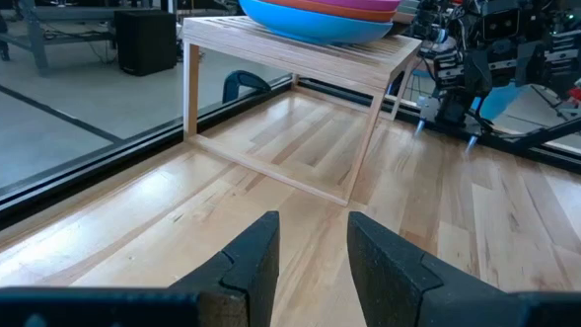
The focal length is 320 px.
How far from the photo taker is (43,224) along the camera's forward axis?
0.954 ft

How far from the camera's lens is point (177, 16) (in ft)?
11.681

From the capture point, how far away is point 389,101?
0.748 meters

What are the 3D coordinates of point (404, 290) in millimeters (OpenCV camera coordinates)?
(24, 27, 66)

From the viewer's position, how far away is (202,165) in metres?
0.424

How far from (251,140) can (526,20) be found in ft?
1.437

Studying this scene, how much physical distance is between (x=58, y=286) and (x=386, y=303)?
0.269 meters

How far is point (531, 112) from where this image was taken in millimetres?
3565

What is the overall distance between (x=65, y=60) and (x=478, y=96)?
386.5 cm

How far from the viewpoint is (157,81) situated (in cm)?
317.3

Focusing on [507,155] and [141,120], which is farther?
[141,120]

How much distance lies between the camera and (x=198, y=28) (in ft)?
1.249

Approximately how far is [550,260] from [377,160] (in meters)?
0.254

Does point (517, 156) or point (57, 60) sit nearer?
point (517, 156)

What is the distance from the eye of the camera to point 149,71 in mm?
3223

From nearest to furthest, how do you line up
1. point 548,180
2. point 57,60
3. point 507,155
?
point 548,180 < point 507,155 < point 57,60

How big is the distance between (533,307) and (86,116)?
272.6 centimetres

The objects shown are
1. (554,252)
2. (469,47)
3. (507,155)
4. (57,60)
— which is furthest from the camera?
(57,60)

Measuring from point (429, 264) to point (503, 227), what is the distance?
428mm

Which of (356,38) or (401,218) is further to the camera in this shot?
(401,218)

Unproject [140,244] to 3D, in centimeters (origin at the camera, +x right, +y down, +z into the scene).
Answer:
(-13.8, 7.5, 29.1)

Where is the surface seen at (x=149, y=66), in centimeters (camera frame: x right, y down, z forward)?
(-141.2, -96.7, 319.7)

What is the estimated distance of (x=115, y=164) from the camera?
1.225 feet
